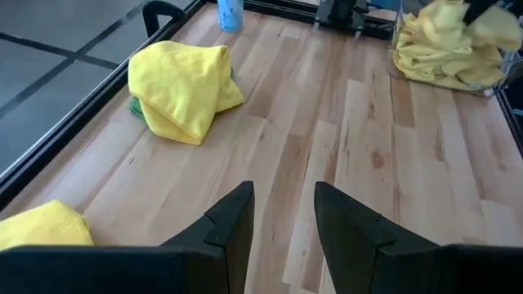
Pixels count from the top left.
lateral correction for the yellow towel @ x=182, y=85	left
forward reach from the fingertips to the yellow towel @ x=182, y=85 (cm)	32.5
